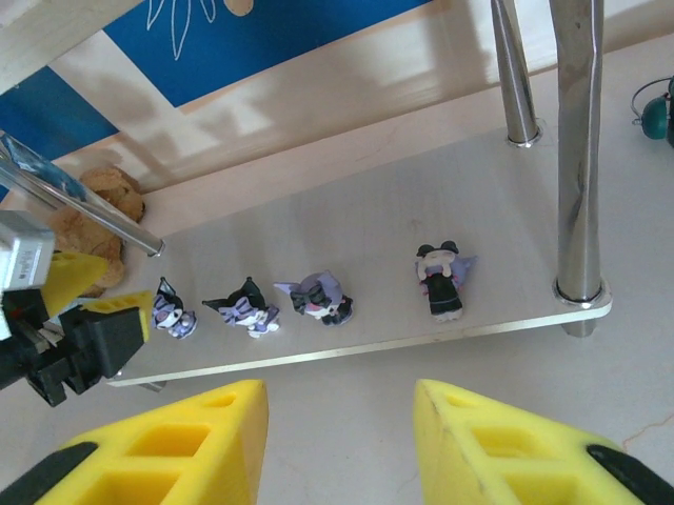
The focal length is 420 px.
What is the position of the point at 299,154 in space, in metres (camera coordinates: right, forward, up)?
(-0.054, 0.634, 0.151)

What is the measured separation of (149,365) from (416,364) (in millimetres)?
279

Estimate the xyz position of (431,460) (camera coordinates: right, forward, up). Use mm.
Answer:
(18, 79, -40)

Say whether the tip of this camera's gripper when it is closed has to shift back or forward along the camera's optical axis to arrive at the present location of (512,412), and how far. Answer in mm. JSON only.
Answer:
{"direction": "back", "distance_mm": 20}

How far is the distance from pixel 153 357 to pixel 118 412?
136mm

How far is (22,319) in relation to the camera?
0.915 feet

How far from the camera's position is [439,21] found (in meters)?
0.477

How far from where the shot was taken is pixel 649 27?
45.0 centimetres

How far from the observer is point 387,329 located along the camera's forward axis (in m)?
0.334

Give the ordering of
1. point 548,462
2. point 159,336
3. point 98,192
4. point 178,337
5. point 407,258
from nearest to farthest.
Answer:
point 548,462, point 407,258, point 178,337, point 159,336, point 98,192

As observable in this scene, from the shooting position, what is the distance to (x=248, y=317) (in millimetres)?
362

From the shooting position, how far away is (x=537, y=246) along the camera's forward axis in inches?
12.37

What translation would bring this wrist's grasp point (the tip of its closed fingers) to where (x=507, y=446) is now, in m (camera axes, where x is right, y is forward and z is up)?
(0.029, -0.021, -0.001)

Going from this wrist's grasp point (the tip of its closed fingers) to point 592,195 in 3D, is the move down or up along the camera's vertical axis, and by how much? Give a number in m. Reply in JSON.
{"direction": "up", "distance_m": 0.062}

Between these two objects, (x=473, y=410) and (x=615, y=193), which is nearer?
(x=473, y=410)

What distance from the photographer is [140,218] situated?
750 mm

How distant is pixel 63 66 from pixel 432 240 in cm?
58.2

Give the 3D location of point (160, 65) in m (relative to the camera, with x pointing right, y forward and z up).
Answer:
(-0.241, 0.567, 0.258)

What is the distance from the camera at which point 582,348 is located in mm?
322

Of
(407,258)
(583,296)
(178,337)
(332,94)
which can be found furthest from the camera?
(332,94)

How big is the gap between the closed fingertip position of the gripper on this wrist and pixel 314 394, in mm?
330

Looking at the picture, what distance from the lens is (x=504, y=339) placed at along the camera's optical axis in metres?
0.352

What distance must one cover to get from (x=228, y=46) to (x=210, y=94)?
0.282 feet

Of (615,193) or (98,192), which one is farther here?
(98,192)

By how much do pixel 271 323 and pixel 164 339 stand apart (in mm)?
145

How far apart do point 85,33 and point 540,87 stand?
49.2cm

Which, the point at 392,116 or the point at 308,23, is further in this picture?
the point at 392,116
